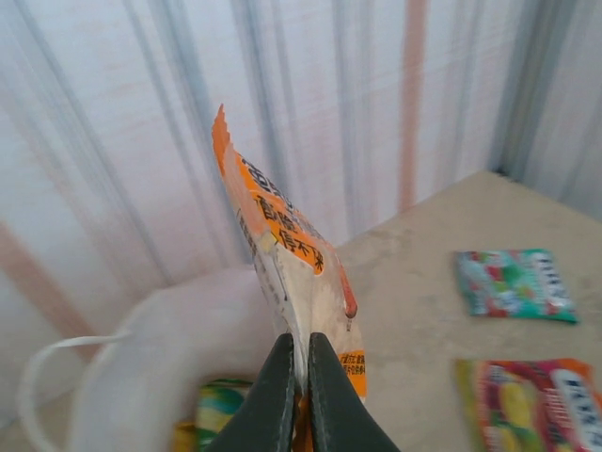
The green-and-yellow packet at 218,414 sits 0.392 metres from the camera.
Between the green-and-yellow packet at 218,414 and the flat orange-and-white foil packet at 282,235, the distance is 0.361 metres.
Relative to the camera, the orange-edged red-and-yellow packet at 527,405 sits at a depth of 0.428 metres.
From the lens, the flat orange-and-white foil packet at 282,235 is about 0.105 metres away.
As the crow flies, the orange-edged red-and-yellow packet at 527,405 to the spot at 160,144 is 0.538 metres.
